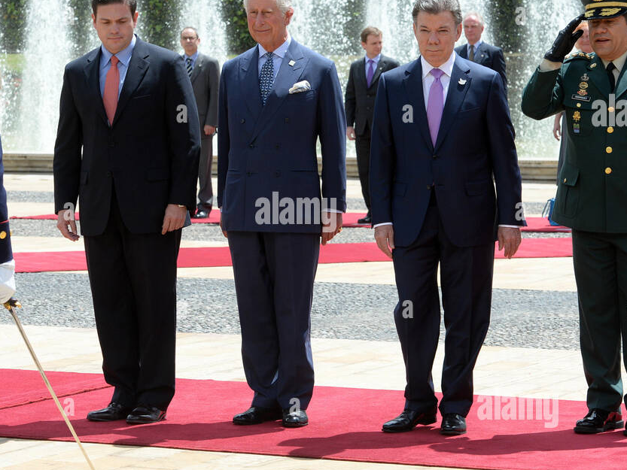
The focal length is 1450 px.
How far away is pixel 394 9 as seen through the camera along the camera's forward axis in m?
29.0

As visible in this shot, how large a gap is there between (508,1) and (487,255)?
945 inches

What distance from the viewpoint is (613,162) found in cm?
621

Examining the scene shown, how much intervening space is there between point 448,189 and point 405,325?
0.62 meters

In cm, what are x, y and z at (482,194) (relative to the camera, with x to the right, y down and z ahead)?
(72, -17, 622)

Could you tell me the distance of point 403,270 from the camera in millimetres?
6297

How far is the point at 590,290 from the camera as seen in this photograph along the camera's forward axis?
627 centimetres

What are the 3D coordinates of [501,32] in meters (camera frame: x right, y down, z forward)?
(3.83, -4.12, 29.66)

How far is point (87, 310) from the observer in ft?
31.4

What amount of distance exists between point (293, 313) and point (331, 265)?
5.44 metres

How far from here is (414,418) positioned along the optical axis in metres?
6.18

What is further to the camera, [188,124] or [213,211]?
[213,211]

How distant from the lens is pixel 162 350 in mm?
6511

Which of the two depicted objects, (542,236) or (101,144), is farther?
(542,236)

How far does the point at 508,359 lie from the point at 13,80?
22.1 meters

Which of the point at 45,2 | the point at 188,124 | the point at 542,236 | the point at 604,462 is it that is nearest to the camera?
the point at 604,462

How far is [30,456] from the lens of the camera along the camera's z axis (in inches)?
226

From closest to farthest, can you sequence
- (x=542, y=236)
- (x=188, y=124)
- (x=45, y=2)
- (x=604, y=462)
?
(x=604, y=462)
(x=188, y=124)
(x=542, y=236)
(x=45, y=2)

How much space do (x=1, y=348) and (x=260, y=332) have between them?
7.39 ft

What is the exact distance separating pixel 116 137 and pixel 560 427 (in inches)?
91.9

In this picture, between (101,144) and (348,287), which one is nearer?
(101,144)

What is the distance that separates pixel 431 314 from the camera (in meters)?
6.29

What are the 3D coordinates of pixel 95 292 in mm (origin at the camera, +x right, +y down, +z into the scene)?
(-996, 264, 6611)
